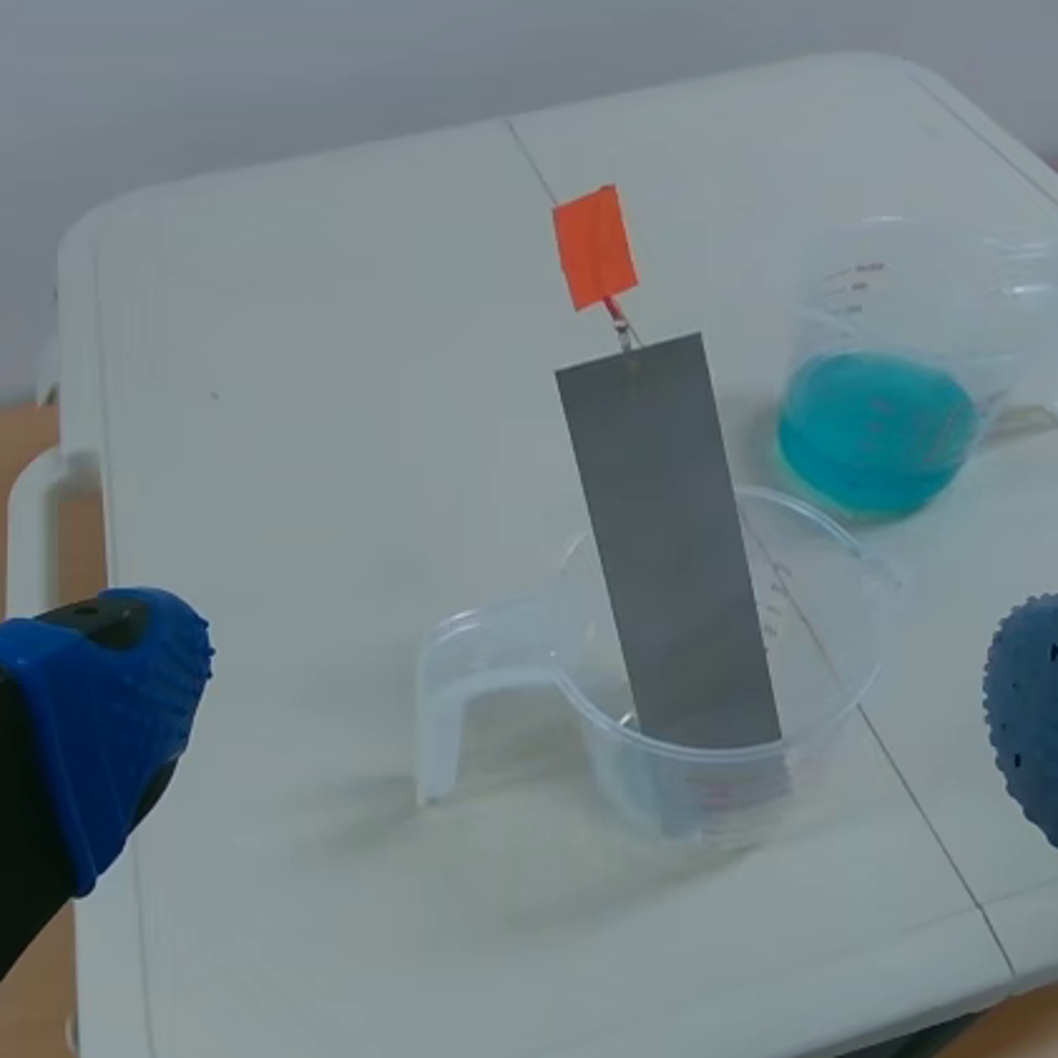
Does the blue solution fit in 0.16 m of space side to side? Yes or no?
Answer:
yes
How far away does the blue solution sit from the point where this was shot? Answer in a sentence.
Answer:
The blue solution sits about 0.371 m away.
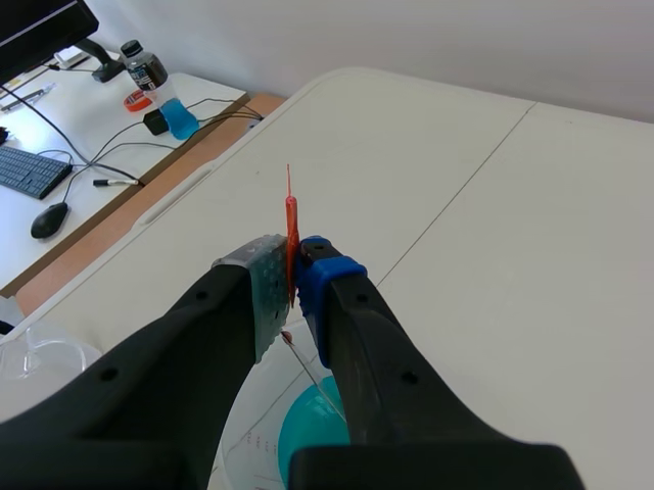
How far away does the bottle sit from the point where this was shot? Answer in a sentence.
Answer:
The bottle sits about 0.818 m away.
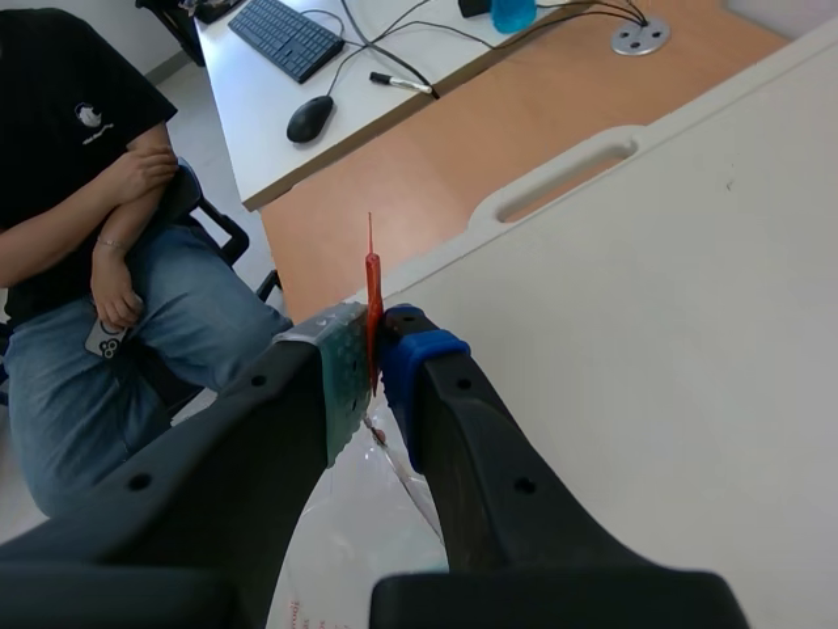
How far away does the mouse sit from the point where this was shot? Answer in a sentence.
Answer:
The mouse sits about 0.823 m away.
